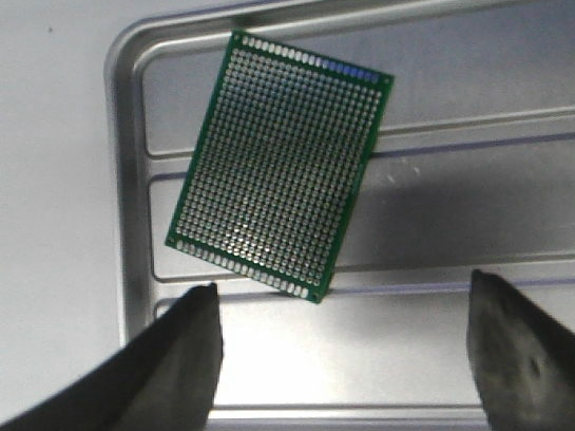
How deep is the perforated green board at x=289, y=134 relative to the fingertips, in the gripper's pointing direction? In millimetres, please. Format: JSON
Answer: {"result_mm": 70}
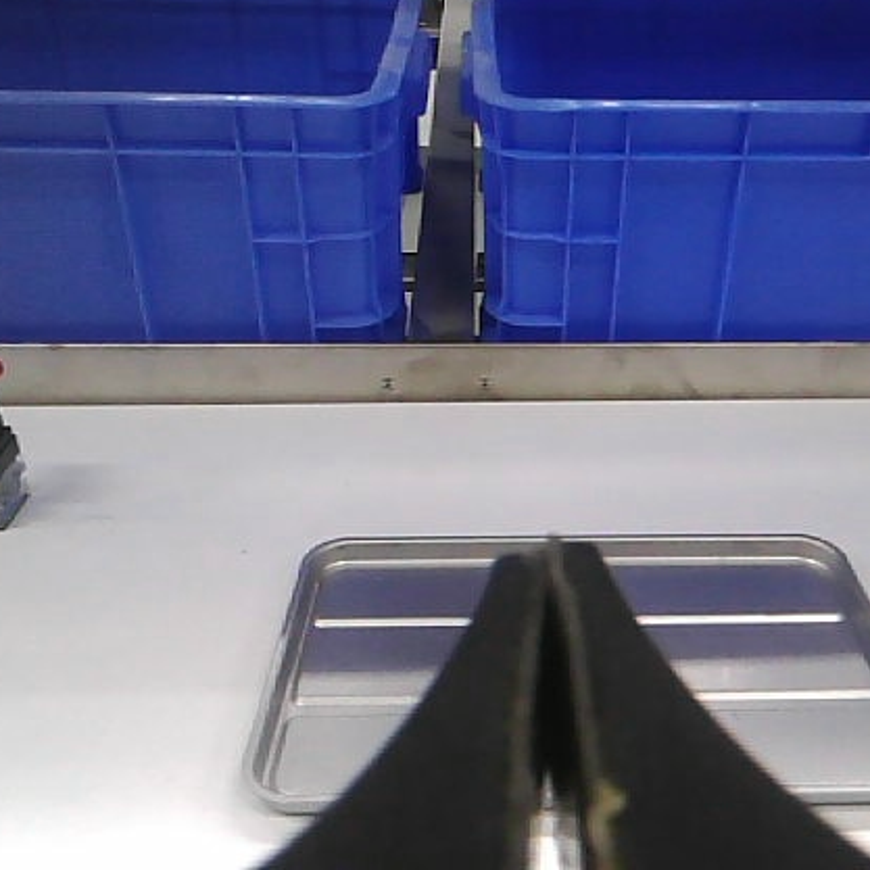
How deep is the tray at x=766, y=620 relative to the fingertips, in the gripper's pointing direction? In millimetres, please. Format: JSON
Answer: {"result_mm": 249}
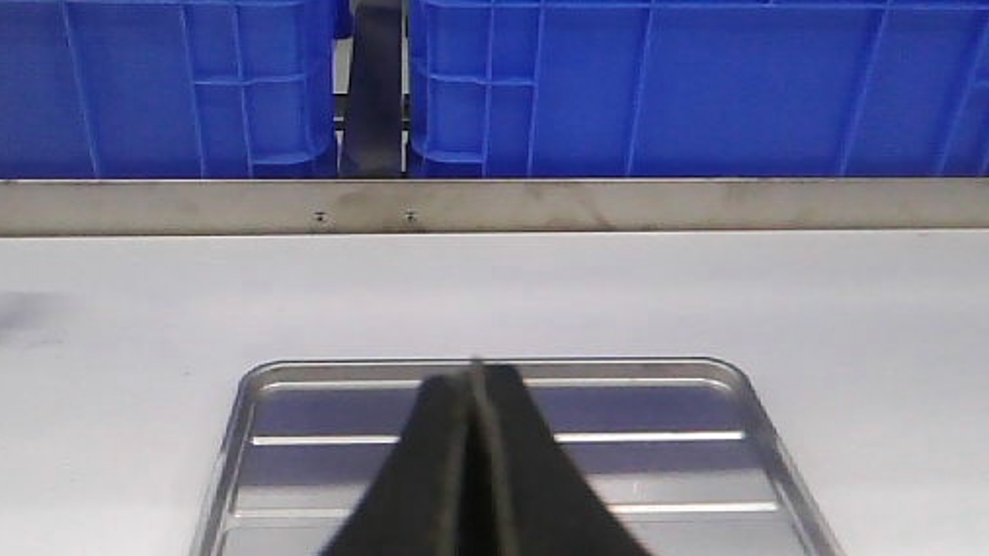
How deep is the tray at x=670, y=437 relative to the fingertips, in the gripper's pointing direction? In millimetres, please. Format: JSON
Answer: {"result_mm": 250}
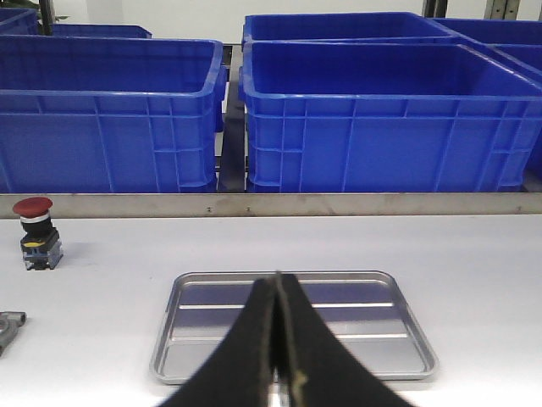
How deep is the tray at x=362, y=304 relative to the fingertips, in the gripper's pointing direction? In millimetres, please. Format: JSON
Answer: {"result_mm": 251}
